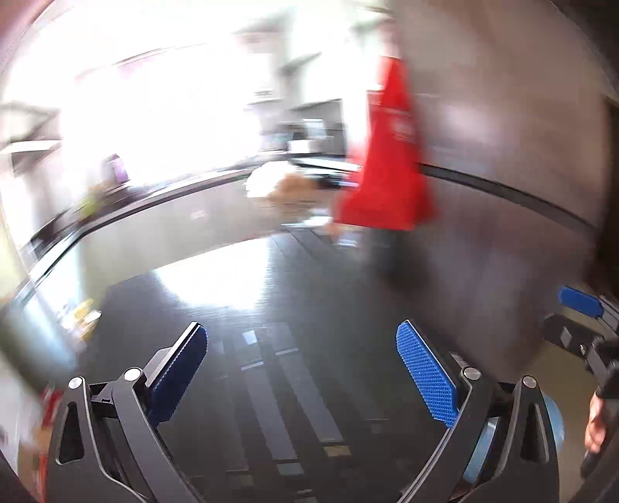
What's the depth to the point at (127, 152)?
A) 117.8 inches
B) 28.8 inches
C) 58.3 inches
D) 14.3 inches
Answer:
C
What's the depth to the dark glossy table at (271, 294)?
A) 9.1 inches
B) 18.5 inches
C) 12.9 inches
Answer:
B
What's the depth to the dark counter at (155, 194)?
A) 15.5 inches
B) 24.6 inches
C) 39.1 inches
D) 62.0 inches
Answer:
D
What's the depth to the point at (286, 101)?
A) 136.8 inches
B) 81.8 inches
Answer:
B
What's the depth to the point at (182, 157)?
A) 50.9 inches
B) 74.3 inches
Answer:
B
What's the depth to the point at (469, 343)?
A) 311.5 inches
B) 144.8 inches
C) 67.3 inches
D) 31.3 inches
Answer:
D
